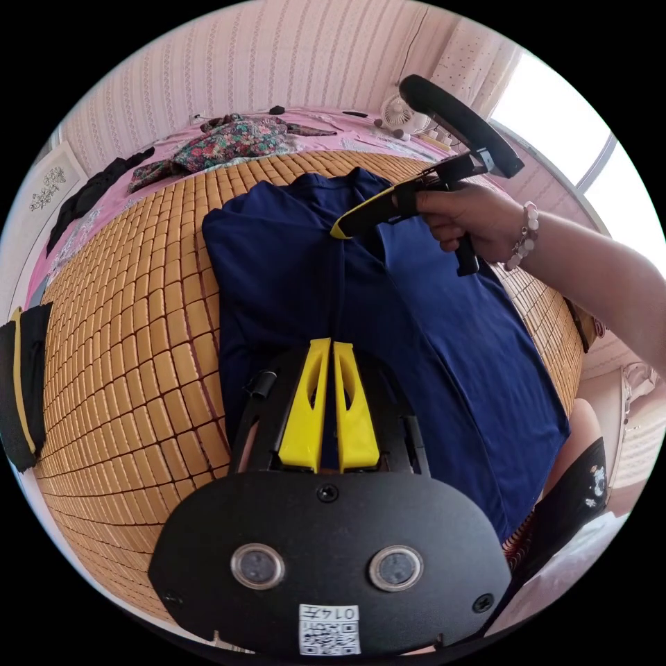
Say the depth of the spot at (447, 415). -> About 17.0 centimeters
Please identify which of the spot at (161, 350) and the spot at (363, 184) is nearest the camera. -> The spot at (161, 350)
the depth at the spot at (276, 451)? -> About 6.1 centimeters
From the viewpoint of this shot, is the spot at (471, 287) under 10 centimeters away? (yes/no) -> No
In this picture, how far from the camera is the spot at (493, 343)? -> About 21.5 centimeters
